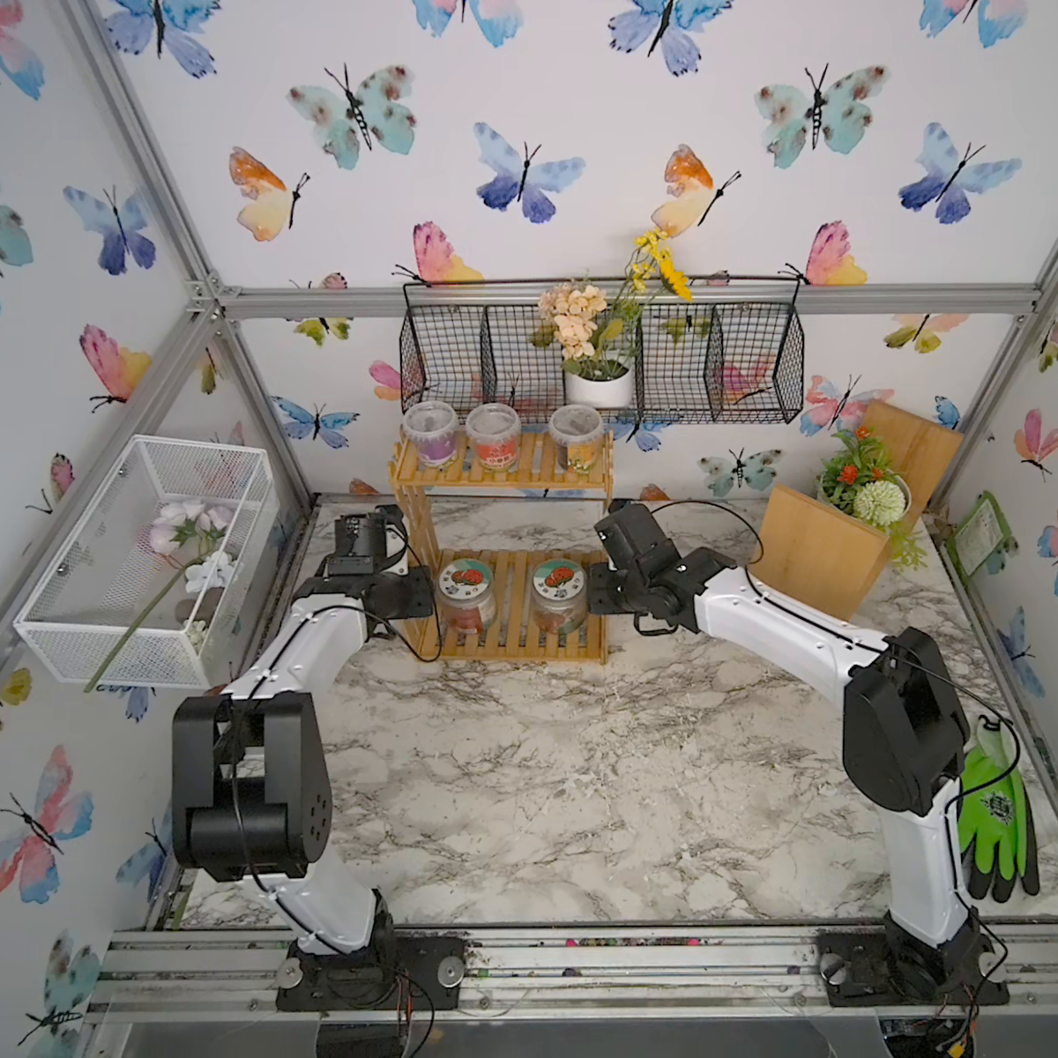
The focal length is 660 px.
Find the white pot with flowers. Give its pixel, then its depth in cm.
(592, 326), 83.7 cm
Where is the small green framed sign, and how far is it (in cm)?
(986, 529), 112.1 cm
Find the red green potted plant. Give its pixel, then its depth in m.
(860, 482), 0.939 m
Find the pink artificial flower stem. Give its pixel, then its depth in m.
(182, 530), 0.756 m
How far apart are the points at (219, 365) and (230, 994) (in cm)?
84.0
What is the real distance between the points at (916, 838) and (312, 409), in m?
1.055
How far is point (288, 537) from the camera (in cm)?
123.3
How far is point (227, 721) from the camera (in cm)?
49.5
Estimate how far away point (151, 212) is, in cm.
84.2
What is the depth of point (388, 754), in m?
0.926
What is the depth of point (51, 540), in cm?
64.3
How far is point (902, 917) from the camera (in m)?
0.653
